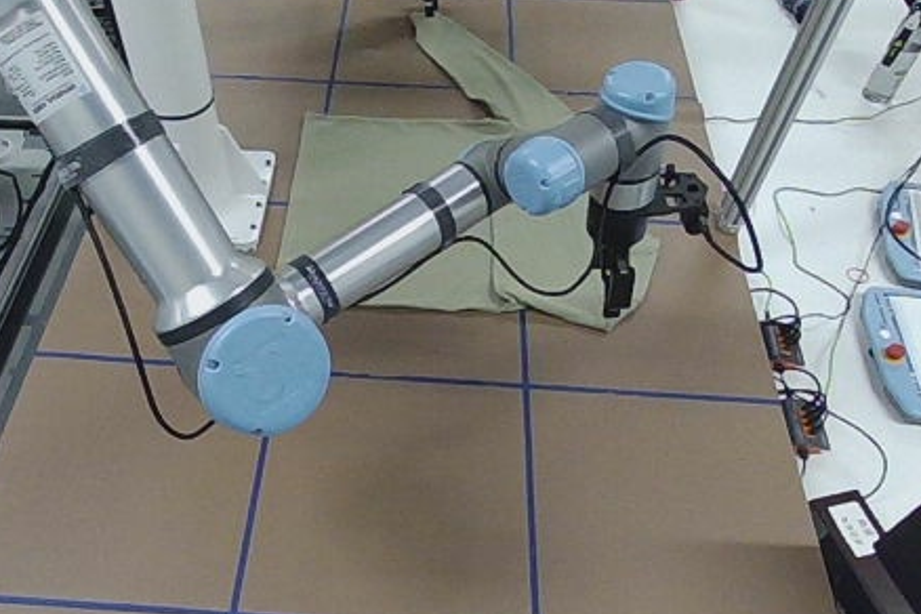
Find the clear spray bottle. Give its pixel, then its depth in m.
(896, 55), 1.774 m
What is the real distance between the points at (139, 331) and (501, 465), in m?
0.640
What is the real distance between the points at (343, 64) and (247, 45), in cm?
23.8
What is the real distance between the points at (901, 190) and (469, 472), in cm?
120.8
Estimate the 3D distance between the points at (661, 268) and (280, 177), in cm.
74.2
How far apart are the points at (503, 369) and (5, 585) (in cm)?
79.6
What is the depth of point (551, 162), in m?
0.776
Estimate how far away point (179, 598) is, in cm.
103.7
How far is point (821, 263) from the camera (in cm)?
155.1
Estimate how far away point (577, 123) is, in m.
0.801
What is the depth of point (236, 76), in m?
1.732
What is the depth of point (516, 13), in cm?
189.5
